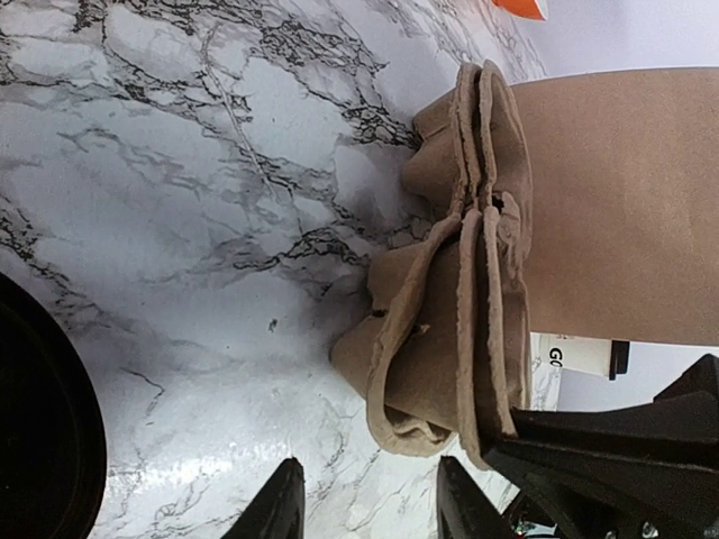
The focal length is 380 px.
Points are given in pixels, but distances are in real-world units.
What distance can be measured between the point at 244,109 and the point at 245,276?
64 mm

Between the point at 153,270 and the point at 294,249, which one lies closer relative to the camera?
the point at 153,270

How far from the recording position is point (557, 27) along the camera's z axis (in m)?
0.474

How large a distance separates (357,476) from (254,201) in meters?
0.153

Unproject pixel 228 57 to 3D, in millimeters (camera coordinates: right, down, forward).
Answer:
(-53, -84, 123)

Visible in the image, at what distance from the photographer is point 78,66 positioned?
0.081 m

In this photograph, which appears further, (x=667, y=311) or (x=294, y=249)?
(x=667, y=311)

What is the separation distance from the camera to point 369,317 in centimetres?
18.5

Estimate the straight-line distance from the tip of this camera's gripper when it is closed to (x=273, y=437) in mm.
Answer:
68

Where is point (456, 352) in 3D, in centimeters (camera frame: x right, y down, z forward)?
(3.0, 2.5, 12.2)

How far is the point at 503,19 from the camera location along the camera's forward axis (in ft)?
1.267

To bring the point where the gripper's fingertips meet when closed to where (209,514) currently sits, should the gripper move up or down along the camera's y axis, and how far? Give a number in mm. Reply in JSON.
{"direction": "down", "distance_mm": 40}

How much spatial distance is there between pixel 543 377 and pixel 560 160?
1.132ft

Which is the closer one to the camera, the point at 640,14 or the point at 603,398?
the point at 640,14

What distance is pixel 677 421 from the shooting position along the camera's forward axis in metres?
0.084

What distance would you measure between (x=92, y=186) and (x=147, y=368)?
0.060m

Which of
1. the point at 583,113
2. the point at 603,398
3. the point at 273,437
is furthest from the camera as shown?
the point at 603,398

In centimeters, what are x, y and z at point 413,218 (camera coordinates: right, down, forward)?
(2.8, -3.5, 22.2)

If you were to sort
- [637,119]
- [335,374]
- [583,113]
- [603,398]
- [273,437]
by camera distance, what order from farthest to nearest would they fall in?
[603,398], [583,113], [637,119], [335,374], [273,437]

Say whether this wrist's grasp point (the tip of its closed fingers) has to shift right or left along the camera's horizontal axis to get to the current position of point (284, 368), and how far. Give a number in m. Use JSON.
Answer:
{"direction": "left", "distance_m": 0.035}

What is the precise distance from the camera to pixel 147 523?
10.0 centimetres

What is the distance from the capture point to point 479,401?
107 millimetres

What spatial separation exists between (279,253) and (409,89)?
143 millimetres

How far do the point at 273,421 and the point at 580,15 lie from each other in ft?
2.177

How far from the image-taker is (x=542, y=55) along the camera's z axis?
55.3cm

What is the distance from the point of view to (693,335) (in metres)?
0.228

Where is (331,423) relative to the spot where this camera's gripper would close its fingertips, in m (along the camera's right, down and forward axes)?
(-0.018, 0.018, 0.080)
